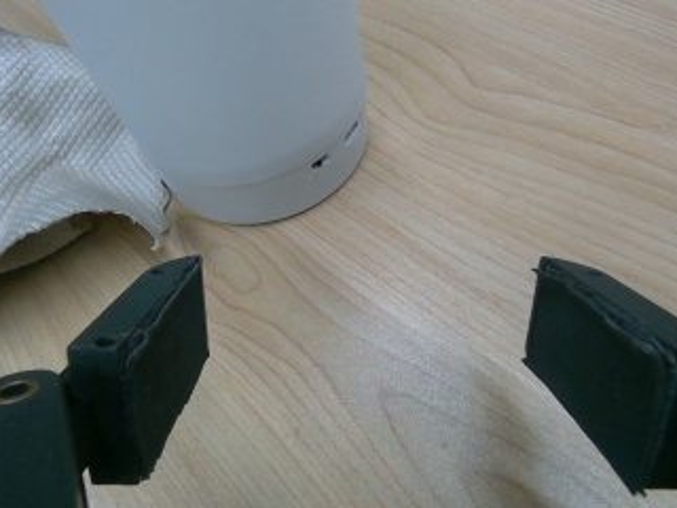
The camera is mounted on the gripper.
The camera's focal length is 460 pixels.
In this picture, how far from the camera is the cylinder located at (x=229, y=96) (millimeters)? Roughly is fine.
~119mm.

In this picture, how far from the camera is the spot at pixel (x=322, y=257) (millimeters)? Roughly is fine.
~155mm.

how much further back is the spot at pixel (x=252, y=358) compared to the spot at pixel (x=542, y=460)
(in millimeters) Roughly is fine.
~23mm.

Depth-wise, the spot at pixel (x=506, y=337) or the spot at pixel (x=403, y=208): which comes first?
The spot at pixel (x=506, y=337).

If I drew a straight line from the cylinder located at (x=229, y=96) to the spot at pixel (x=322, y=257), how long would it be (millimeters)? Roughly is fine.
~60mm.

